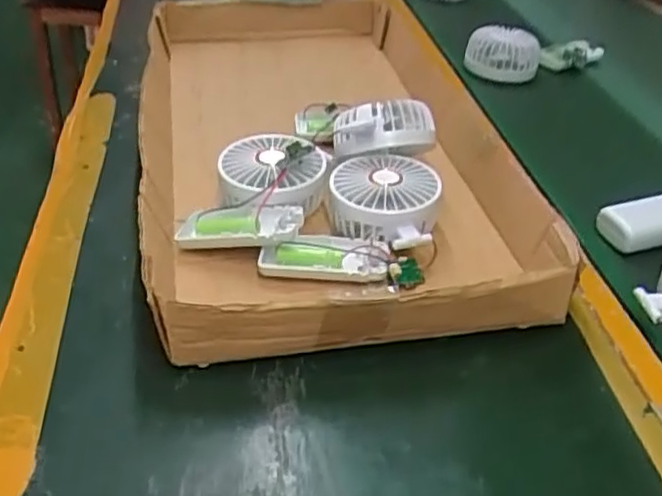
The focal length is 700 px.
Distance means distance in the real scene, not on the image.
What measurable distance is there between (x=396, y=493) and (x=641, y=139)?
697 millimetres

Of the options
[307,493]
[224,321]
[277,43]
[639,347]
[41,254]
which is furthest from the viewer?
[277,43]

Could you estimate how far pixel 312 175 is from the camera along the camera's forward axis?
0.557m

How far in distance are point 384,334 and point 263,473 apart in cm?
11.8

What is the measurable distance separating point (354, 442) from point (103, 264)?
25.2 cm

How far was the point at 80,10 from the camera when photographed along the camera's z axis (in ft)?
5.394

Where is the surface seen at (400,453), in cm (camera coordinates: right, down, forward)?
(4.0, 11.8, 40.0)

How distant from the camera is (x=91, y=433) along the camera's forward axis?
0.404 m

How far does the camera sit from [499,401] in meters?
0.435

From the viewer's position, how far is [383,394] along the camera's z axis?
0.437 metres

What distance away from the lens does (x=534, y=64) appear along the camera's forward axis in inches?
35.03

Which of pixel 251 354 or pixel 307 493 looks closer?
pixel 307 493

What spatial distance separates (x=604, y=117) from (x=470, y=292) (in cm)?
55.3

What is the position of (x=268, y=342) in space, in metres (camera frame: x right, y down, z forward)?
(-0.039, 0.059, 0.435)

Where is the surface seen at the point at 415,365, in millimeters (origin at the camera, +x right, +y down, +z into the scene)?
(56, 77, 458)

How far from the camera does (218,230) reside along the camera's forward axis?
52.2 cm

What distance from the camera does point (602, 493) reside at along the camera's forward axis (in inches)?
14.79

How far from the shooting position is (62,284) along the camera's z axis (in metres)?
0.500

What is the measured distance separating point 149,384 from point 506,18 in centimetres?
67.9

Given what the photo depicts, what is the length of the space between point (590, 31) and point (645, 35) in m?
0.137

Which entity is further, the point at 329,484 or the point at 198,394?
the point at 198,394

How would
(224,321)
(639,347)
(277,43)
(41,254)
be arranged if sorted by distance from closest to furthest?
(224,321), (639,347), (41,254), (277,43)
